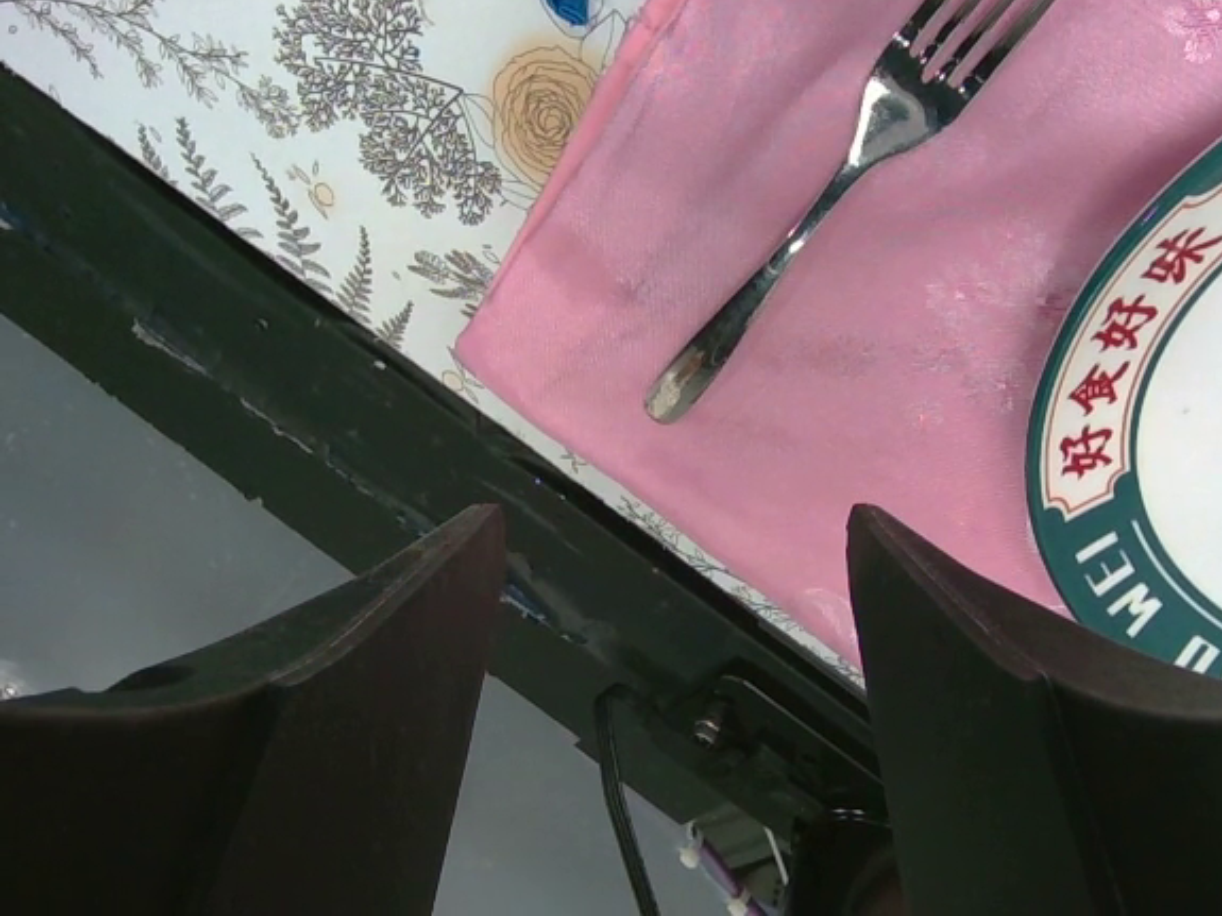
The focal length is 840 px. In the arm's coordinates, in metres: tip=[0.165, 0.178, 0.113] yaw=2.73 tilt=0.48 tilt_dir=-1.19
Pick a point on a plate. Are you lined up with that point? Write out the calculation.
Plate: pixel (1193, 460)
Where the gripper would land: (801, 312)
Gap right in the image: about 0.103 m
Gap up in the image: about -0.023 m
Image right, in the arm's axes = (cos(yaw), sin(yaw)) = (cos(2.73), sin(2.73)) = (-0.916, 0.400)
Image up, in the arm's axes = (-sin(yaw), cos(yaw)) = (-0.400, -0.916)
Move = gap right * image right + gap up * image up = 0.103 * (-0.916, 0.400) + (-0.023) * (-0.400, -0.916) = (-0.085, 0.062) m
Target = tip + move = (0.165, 0.178) + (-0.085, 0.062) = (0.080, 0.240) m
Distance to move = sqrt((-0.085)^2 + 0.062^2) = 0.105 m
Lined up (within 0.02 m)? 0.105 >= 0.02, so no
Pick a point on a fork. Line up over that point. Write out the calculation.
Fork: pixel (919, 88)
Where the gripper would land: (801, 312)
Gap right in the image: about 0.023 m
Gap up in the image: about 0.059 m
Image right, in the arm's axes = (cos(yaw), sin(yaw)) = (cos(2.73), sin(2.73)) = (-0.916, 0.400)
Image up, in the arm's axes = (-sin(yaw), cos(yaw)) = (-0.400, -0.916)
Move = gap right * image right + gap up * image up = 0.023 * (-0.916, 0.400) + 0.059 * (-0.400, -0.916) = (-0.045, -0.045) m
Target = tip + move = (0.165, 0.178) + (-0.045, -0.045) = (0.120, 0.133) m
Distance to move = sqrt((-0.045)^2 + (-0.045)^2) = 0.064 m
Lined up before moving (within 0.02 m)? 0.064 >= 0.02, so no
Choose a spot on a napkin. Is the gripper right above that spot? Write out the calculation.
Napkin: pixel (880, 383)
Where the gripper would land: (801, 312)
Gap right in the image: about 0.023 m
Gap up in the image: about -0.018 m
Image right, in the arm's axes = (cos(yaw), sin(yaw)) = (cos(2.73), sin(2.73)) = (-0.916, 0.400)
Image up, in the arm's axes = (-sin(yaw), cos(yaw)) = (-0.400, -0.916)
Move = gap right * image right + gap up * image up = 0.023 * (-0.916, 0.400) + (-0.018) * (-0.400, -0.916) = (-0.014, 0.026) m
Target = tip + move = (0.165, 0.178) + (-0.014, 0.026) = (0.151, 0.204) m
Distance to move = sqrt((-0.014)^2 + 0.026^2) = 0.030 m
Lined up (within 0.02 m)? 0.030 >= 0.02, so no
